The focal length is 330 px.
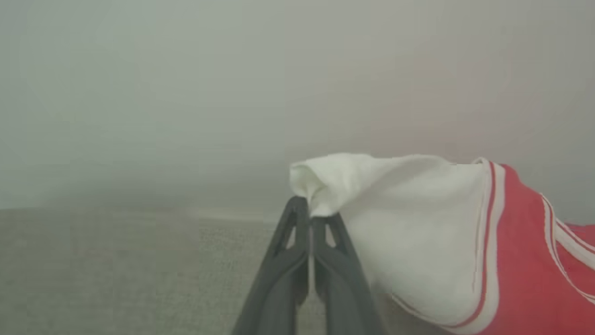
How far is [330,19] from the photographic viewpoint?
1.120 feet

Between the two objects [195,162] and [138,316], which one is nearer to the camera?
[138,316]

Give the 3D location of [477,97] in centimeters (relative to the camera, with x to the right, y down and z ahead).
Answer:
(20.8, -8.1, 36.5)

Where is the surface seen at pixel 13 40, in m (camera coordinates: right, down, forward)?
(-0.328, -0.148, 0.398)

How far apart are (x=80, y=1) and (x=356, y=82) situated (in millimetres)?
307

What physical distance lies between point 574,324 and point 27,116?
621 mm

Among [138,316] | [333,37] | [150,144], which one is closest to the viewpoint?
[138,316]

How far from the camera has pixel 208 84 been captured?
0.40 metres

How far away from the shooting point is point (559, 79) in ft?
1.12

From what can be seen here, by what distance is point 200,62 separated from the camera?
0.39 metres

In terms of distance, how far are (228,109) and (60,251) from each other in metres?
0.23

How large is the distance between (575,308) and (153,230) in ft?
1.01

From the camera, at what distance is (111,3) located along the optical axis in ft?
1.19

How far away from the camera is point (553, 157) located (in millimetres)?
393

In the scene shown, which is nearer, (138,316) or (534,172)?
(138,316)

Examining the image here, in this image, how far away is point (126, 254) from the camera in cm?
25.0

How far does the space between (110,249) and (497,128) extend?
41.9cm

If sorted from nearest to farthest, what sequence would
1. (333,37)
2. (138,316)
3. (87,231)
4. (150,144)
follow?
(138,316), (87,231), (333,37), (150,144)

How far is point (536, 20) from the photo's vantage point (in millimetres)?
315

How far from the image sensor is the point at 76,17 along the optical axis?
0.37m

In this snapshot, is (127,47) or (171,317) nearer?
(171,317)

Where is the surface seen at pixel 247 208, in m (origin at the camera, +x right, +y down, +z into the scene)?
(-0.074, 0.060, 0.496)

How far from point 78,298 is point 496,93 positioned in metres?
0.43
